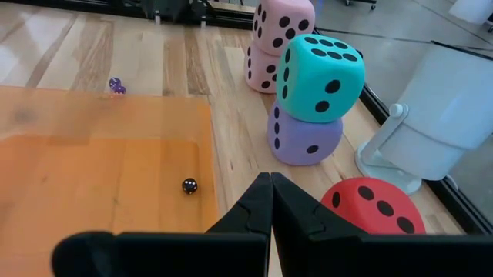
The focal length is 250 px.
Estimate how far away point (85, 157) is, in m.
0.307
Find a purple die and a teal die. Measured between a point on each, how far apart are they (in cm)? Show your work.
Purple die: pixel (303, 141), depth ≈ 32.8 cm
Teal die: pixel (320, 72), depth ≈ 26.0 cm
Gap across the image ≈ 7.2 cm
Depth gap = 32.8 − 26.0 = 6.8 cm
Total distance = √(gap across the image² + depth gap²) = √(7.2² + 6.8²) = 9.9 cm
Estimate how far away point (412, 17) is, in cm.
465.1
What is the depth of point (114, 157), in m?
0.315
